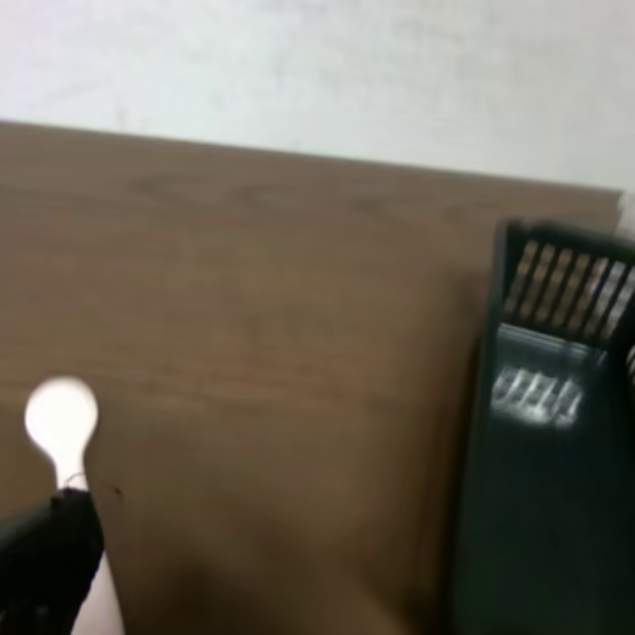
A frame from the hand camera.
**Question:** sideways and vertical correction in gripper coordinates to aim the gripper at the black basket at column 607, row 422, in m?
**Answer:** Move 0.16 meters right and 0.15 meters down.

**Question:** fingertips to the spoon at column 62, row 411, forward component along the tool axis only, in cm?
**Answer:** The spoon at column 62, row 411: 17 centimeters.

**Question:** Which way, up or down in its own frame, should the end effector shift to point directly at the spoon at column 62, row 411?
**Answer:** Go down.

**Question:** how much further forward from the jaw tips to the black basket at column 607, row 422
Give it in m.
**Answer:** 0.24 meters along the approach axis.

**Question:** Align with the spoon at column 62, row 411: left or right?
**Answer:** Pretty sure it's left.

